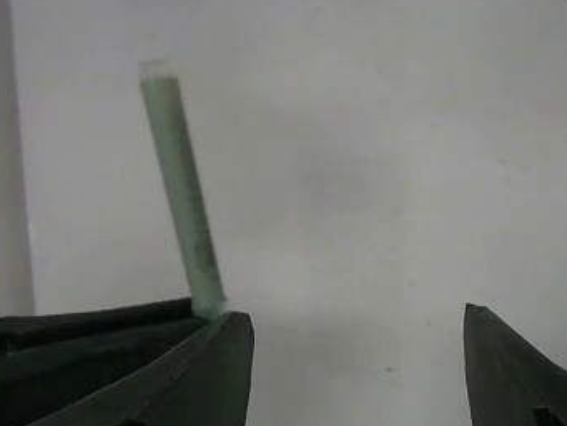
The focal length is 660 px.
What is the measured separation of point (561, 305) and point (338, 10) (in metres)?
0.179

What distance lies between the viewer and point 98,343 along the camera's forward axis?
22.1 cm

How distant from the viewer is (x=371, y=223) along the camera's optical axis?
1.065 ft

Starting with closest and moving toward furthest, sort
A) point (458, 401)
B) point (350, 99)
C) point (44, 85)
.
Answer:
point (458, 401), point (350, 99), point (44, 85)

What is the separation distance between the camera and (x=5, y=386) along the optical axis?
0.208m

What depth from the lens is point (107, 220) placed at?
1.783 feet

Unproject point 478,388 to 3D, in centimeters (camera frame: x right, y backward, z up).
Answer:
(3.8, -12.5, -3.5)

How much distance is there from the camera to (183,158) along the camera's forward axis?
209 mm

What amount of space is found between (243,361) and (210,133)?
29.6 centimetres

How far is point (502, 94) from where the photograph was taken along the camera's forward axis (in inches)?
10.30

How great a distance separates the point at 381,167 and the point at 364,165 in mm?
11

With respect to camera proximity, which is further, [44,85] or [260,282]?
[44,85]

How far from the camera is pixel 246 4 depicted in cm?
38.3

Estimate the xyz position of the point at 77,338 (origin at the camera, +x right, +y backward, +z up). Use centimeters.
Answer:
(-6.8, -22.8, -4.2)

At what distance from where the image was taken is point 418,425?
0.313 meters

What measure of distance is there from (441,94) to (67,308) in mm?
449

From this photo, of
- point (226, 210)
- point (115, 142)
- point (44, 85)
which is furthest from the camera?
point (44, 85)

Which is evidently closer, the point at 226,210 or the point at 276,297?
the point at 276,297

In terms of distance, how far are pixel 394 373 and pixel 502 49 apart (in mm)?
163

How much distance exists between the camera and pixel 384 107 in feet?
1.020

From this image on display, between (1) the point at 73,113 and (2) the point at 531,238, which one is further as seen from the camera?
(1) the point at 73,113

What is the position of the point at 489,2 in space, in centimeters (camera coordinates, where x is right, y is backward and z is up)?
(8.4, -26.3, 8.6)

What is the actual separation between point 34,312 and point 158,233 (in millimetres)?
296
